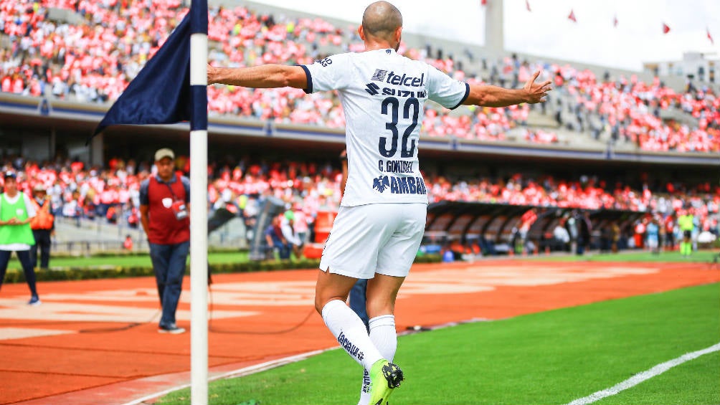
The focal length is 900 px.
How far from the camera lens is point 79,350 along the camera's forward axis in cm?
898

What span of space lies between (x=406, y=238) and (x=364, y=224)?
1.10ft

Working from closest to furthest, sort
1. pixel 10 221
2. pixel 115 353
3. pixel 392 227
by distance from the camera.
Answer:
pixel 392 227, pixel 115 353, pixel 10 221

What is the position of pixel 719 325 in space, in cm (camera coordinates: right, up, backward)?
(383, -131, -961)

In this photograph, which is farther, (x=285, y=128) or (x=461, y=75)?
(x=461, y=75)

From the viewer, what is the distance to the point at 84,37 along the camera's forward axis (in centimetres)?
3816

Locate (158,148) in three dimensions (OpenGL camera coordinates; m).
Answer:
(-10.38, 2.80, -46.47)

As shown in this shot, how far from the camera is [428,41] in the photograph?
5912cm

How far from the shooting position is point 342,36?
5400 cm

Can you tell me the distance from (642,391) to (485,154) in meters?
50.0

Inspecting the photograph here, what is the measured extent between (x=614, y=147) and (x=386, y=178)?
55.3 metres

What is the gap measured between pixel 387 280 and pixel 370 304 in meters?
0.17

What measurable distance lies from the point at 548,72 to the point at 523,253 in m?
26.2

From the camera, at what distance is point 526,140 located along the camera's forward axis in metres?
54.5

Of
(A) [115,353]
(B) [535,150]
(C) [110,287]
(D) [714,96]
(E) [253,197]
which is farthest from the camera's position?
(D) [714,96]

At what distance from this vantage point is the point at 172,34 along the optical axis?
4809 mm

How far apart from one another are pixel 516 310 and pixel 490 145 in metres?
39.9

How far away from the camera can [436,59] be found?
2264 inches

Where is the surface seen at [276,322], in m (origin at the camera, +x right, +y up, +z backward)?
(-1.10, -1.59, -11.92)

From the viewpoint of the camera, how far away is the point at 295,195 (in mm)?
41219

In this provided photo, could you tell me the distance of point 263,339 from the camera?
33.3 feet

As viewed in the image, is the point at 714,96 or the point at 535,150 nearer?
the point at 535,150

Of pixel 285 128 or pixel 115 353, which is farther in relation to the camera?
pixel 285 128
